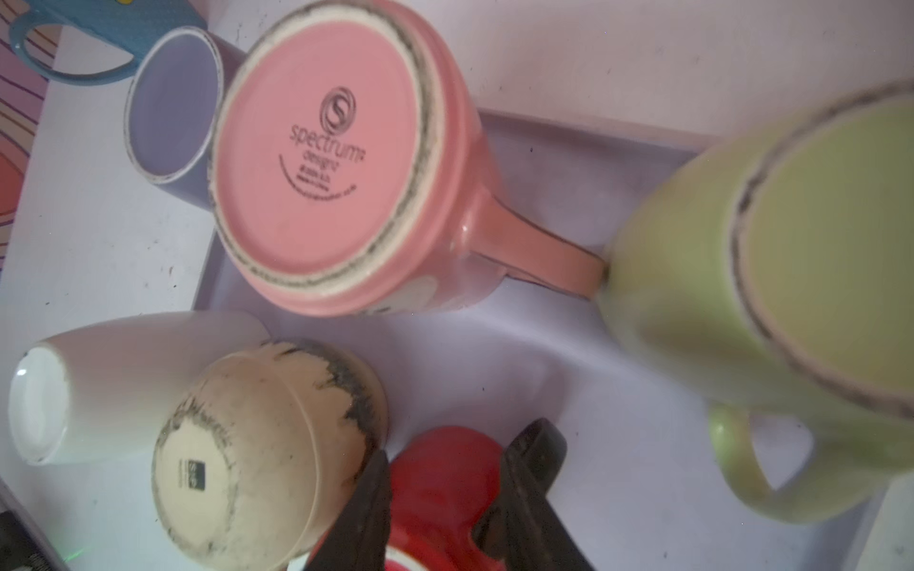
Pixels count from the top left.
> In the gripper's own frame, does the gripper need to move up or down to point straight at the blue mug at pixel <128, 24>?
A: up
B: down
A
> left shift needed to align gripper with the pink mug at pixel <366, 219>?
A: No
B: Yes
B
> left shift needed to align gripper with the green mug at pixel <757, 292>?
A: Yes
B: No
B
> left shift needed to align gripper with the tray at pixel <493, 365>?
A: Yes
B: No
B
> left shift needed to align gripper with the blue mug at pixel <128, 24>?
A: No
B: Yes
B
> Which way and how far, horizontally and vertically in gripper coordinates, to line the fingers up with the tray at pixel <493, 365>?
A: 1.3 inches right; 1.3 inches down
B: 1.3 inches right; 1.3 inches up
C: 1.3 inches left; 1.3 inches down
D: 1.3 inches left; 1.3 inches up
A
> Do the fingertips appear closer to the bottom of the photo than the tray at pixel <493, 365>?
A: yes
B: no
A
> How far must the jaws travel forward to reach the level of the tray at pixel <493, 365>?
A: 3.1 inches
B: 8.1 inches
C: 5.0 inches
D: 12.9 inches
A
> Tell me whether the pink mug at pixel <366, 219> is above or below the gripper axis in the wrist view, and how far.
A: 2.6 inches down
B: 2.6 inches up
B
